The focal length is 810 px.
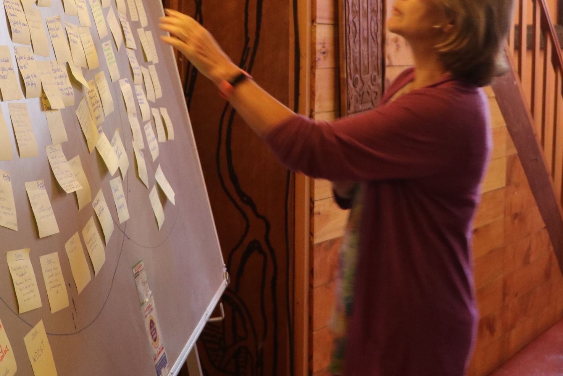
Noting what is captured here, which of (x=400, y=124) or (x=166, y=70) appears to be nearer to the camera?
(x=400, y=124)

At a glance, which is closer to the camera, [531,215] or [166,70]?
[166,70]

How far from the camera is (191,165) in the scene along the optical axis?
2075mm

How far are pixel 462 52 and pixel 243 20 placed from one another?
1.34 m

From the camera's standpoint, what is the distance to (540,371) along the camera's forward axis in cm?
390

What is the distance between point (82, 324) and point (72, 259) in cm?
10

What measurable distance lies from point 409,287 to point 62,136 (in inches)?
27.6

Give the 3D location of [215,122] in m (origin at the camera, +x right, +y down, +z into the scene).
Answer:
(-0.23, -0.23, 2.86)

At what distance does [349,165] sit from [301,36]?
126 cm

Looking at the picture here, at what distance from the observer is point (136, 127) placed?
5.55ft

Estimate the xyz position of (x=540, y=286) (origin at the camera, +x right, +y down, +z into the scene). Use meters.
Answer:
(1.37, 0.51, 4.37)

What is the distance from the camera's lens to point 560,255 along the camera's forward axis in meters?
4.62

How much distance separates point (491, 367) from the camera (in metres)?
3.89

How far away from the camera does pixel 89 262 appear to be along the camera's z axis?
4.35ft

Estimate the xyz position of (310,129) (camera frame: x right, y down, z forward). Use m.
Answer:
(0.05, -0.11, 1.50)

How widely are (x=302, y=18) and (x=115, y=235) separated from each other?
1400mm

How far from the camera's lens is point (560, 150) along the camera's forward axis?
4734 millimetres

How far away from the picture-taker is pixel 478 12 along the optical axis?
61.0 inches

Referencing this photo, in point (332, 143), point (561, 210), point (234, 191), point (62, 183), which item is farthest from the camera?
point (561, 210)

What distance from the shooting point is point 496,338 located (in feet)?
12.8

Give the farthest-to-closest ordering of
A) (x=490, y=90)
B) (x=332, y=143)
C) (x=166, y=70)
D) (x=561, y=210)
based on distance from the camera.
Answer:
(x=561, y=210), (x=490, y=90), (x=166, y=70), (x=332, y=143)

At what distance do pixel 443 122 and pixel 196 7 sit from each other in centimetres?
155

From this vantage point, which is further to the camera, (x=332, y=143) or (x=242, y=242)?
(x=242, y=242)
